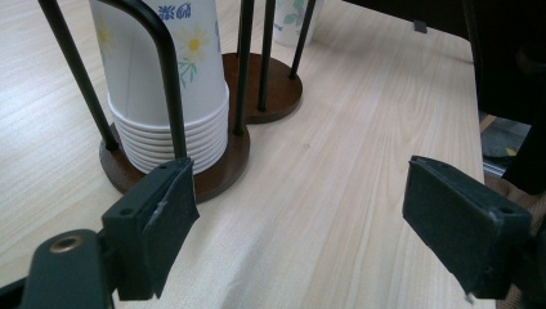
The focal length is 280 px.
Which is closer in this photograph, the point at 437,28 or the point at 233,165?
the point at 233,165

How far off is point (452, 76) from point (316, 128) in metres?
0.236

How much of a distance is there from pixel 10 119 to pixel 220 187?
17.8cm

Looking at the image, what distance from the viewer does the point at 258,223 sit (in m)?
0.185

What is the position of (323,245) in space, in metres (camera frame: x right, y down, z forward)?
(0.033, 0.059, 0.181)

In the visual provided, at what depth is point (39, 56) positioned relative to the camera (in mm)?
275

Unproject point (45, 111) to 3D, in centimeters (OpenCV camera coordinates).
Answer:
(-18.6, -3.6, 22.7)

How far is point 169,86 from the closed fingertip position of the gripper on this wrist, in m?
0.064

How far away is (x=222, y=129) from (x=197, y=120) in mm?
28

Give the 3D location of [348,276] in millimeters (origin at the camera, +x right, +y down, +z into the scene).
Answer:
(46, 74, 170)

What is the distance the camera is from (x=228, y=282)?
15.8 cm

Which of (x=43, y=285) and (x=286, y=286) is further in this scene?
(x=286, y=286)

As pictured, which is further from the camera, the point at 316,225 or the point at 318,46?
the point at 318,46

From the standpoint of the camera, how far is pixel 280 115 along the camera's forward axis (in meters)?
0.253

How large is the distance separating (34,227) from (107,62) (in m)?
0.111

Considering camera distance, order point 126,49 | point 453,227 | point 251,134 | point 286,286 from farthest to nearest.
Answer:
point 251,134 > point 286,286 > point 126,49 > point 453,227

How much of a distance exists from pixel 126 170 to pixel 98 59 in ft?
0.554

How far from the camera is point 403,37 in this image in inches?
16.93

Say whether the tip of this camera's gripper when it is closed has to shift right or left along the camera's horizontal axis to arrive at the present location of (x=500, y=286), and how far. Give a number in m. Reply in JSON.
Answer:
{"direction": "right", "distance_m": 0.045}

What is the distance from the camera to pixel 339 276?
0.554ft

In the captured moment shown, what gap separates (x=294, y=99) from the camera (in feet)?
0.871

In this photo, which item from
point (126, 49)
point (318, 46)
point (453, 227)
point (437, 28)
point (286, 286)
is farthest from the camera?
point (437, 28)

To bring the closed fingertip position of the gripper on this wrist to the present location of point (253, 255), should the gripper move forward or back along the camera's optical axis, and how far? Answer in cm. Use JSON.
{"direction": "forward", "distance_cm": 5.7}

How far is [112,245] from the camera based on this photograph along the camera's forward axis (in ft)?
0.211

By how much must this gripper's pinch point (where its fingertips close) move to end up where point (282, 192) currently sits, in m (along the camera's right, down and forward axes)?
(-0.003, 0.020, 0.091)

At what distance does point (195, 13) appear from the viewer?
0.125 meters

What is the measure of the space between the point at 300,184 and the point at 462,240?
0.143 metres
